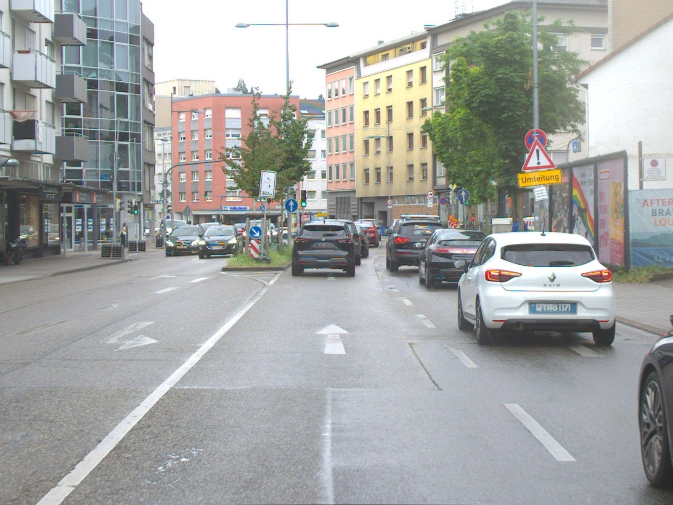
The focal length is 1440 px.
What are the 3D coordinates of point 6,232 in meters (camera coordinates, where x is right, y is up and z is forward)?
(-12.71, 0.78, 55.53)

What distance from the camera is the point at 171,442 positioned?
33.0 ft

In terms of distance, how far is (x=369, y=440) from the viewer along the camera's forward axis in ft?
33.1

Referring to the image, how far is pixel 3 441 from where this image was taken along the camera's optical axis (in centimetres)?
1008

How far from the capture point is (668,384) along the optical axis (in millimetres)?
8364

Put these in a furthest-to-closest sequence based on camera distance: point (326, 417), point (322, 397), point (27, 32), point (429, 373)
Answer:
point (27, 32)
point (429, 373)
point (322, 397)
point (326, 417)

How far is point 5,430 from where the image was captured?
10.5 metres

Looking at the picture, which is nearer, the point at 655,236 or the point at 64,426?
the point at 64,426

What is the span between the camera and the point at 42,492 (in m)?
8.11

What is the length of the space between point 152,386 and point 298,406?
1887 mm

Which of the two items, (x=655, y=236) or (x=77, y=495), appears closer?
(x=77, y=495)

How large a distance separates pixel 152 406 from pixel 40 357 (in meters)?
4.88

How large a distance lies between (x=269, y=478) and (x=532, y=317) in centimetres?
917

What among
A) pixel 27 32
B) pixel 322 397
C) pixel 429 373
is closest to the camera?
pixel 322 397

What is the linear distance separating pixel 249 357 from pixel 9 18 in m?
41.9

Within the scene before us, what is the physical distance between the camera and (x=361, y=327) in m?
21.5

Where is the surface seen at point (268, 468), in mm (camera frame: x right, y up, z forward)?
(-422, -1344, 9040)

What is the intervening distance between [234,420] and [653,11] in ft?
183

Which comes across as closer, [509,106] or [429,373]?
[429,373]

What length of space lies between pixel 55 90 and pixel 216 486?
189ft

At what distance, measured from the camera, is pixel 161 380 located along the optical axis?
544 inches

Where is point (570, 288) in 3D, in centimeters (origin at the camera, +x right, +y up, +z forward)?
(285, -43, 1751)

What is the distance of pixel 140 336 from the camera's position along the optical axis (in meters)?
19.0
